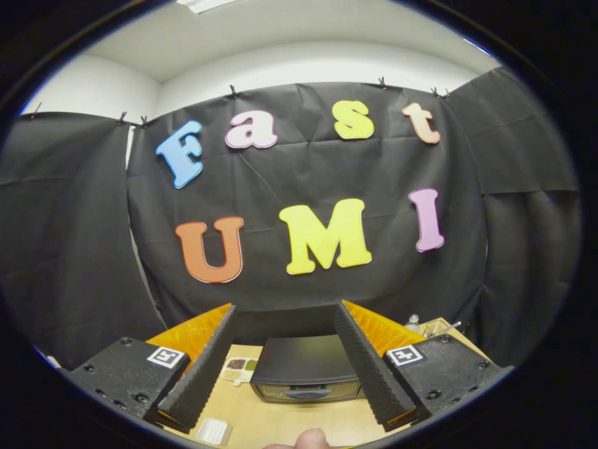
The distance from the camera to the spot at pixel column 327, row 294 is 78 cm.
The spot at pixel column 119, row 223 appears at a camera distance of 67 cm.
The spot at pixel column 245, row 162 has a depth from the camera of 79 cm.
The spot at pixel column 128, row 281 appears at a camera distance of 64 cm.
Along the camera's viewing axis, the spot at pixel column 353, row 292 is 78 cm out.
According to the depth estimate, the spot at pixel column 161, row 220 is 76 cm from the camera.
